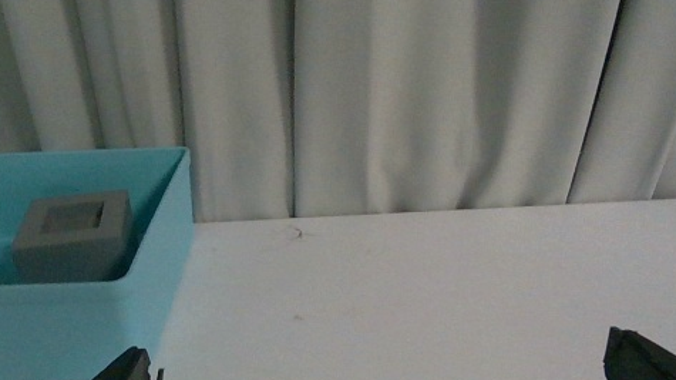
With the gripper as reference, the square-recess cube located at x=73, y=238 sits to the left.
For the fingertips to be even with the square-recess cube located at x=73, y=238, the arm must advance 13.2 inches.
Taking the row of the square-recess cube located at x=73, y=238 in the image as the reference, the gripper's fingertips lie below it.
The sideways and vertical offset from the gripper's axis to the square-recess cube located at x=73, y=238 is 8.3 inches left and 7.2 inches down.
